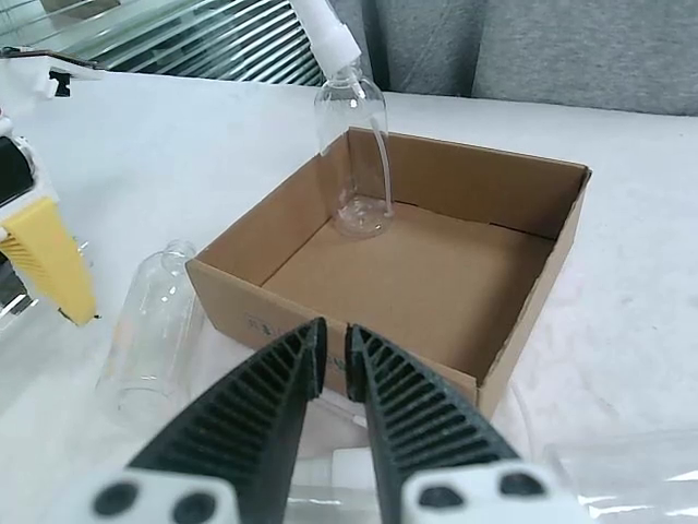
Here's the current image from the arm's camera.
Find the distance between the spot at pixel (96, 295) and the camera. Measure in cm. Just the number. 31.2
Give me the range from the camera to the spot at pixel (576, 170). Measure in cm. Just the number. 25.7
distance the spot at pixel (96, 295) and the spot at pixel (576, 212)
Measure in cm. Just the number. 28.8
The spot at pixel (576, 212) is less than 11 centimeters from camera, true? True or false? False.
Distance of the spot at pixel (548, 413) from the lens (cm)? Just the number. 22.3
Relative to the camera, is the spot at pixel (388, 50) nearer than the spot at pixel (57, 474)? True or false? False.
Along the viewing direction, how far away is the spot at pixel (331, 18) (cm)? Just the number. 25.2
